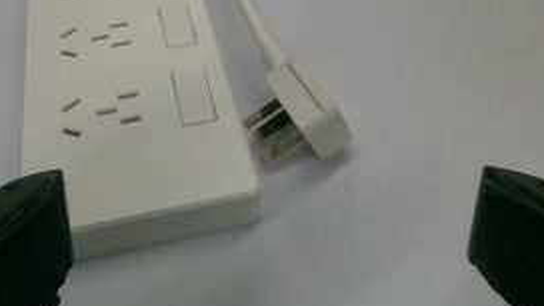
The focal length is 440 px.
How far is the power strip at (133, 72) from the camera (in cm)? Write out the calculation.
True size ≈ 8.3 cm
Endpoints: (27, 97), (218, 54)
Apparent size = √((218 − 27)² + (97 − 54)²) = 196 px
Depth = focal length × true size / apparent size = 440 × 8.3 / 196 = 18.6 cm
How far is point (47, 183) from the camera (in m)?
0.083
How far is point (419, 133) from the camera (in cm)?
19.6
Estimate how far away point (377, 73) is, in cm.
21.6
